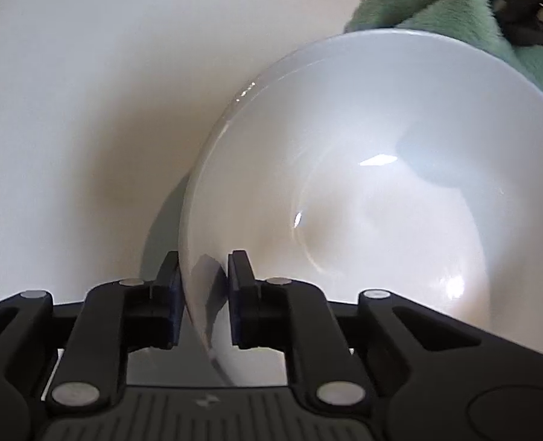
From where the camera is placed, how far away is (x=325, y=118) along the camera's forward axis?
0.579 ft

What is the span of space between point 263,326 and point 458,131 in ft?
0.400

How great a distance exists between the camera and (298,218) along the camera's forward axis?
7.69 inches

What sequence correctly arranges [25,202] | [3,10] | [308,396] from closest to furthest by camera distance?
[308,396], [25,202], [3,10]

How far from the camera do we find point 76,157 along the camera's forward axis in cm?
24.3

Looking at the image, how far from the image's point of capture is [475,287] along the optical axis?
0.193 metres

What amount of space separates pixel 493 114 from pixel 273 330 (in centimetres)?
12.5

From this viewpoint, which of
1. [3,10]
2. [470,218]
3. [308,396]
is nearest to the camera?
[308,396]

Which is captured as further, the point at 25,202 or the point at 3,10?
the point at 3,10

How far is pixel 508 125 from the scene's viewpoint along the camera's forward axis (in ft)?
0.529

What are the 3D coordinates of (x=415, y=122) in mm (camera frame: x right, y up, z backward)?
(61, 39, -179)

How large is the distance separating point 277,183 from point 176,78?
0.117 metres

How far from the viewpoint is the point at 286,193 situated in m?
0.187

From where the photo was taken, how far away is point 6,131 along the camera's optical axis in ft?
0.819

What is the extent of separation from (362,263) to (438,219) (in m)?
0.040

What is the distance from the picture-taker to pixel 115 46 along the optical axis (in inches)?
10.35

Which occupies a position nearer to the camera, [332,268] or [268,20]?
[332,268]

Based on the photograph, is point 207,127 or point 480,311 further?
point 207,127

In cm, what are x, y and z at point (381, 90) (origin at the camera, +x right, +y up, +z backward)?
(4.5, 5.0, -17.0)

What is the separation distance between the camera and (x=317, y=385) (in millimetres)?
67

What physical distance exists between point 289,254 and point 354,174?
4.5 cm

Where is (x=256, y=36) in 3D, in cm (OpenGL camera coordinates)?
(-0.7, 11.2, -26.1)

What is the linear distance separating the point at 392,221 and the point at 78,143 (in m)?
0.180
